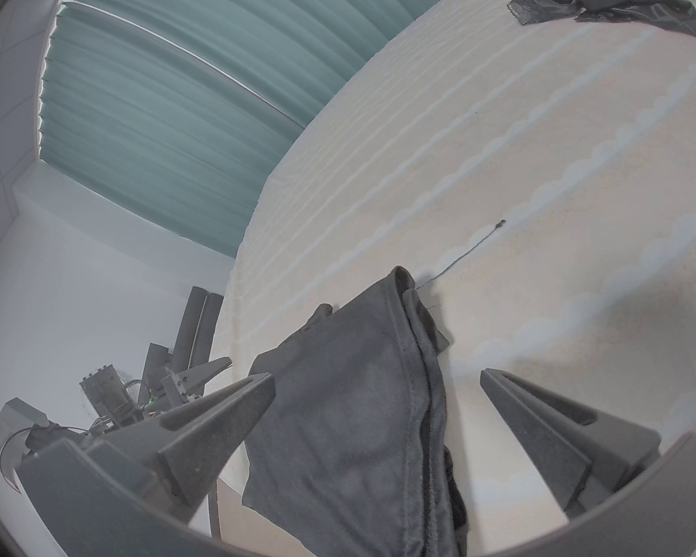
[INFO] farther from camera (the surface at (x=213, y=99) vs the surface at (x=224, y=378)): The surface at (x=213, y=99)
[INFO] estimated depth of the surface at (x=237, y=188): 1729 millimetres
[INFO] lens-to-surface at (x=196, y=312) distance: 1940 millimetres
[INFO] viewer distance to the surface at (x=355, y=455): 142 millimetres
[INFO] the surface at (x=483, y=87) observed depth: 187 millimetres
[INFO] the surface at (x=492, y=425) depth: 97 millimetres
